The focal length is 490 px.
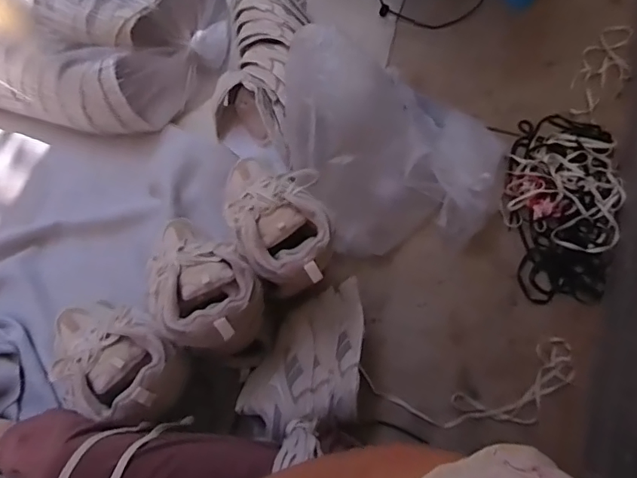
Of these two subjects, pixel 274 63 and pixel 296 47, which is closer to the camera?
pixel 296 47

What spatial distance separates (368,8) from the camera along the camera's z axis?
1219 millimetres

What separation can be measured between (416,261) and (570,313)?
309 mm

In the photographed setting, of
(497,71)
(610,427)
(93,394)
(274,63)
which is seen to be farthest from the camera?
(497,71)

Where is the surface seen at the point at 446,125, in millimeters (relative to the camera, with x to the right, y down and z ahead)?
(268, -237, 1024)

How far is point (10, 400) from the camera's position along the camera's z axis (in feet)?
2.868

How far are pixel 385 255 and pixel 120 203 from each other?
56.5 cm

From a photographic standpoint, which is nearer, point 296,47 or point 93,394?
point 93,394

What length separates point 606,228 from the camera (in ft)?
3.193

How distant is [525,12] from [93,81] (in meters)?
1.005

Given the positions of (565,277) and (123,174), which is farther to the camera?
(123,174)

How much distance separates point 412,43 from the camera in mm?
1166

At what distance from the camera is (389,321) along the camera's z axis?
0.922 m

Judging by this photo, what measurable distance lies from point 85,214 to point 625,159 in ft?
3.804

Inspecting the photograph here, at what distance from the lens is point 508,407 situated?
0.857 meters

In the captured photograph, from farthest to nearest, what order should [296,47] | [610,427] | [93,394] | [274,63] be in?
1. [274,63]
2. [296,47]
3. [610,427]
4. [93,394]

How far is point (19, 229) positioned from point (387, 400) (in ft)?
2.641

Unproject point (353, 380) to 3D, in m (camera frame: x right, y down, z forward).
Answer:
(0.055, 0.219, 0.768)

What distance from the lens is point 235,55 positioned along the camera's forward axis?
3.657ft

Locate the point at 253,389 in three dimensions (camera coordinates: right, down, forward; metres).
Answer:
(-0.101, 0.236, 0.781)

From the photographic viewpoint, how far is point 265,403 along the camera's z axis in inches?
29.55

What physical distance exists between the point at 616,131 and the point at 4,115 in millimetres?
1371

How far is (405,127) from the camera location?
0.921 metres
